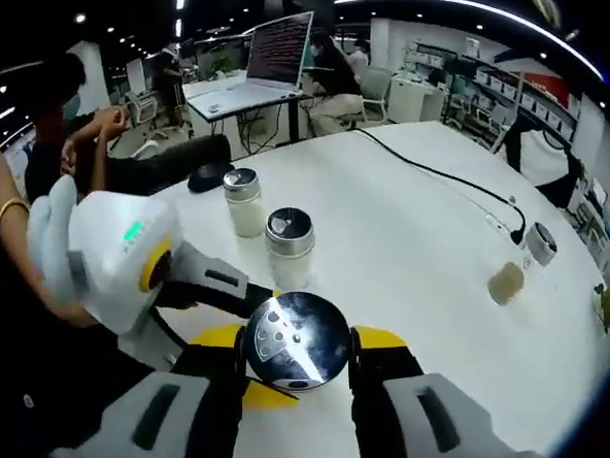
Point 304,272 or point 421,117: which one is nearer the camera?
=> point 304,272
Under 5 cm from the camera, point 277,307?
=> no
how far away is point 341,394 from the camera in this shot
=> 16.3 cm
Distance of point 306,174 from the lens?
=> 42.0 cm
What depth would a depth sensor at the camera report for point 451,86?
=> 219.1 cm
